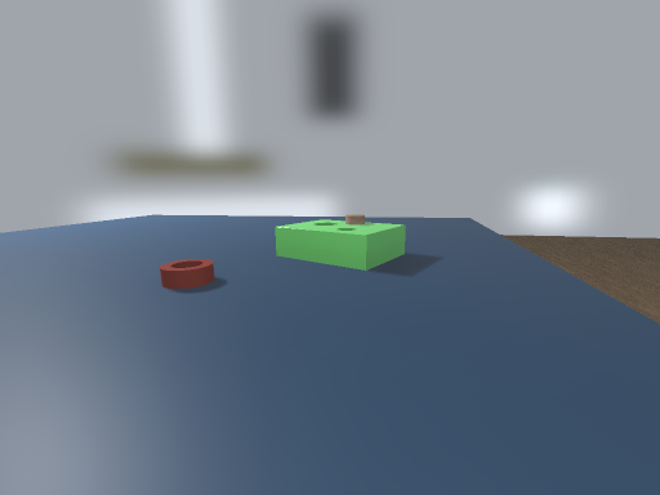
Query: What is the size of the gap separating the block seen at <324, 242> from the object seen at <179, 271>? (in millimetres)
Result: 118
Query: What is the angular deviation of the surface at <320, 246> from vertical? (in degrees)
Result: 0
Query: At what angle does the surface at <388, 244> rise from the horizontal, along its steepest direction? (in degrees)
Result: 90
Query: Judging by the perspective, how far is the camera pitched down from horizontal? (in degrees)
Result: 11
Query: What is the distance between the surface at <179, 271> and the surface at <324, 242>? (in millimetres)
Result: 173
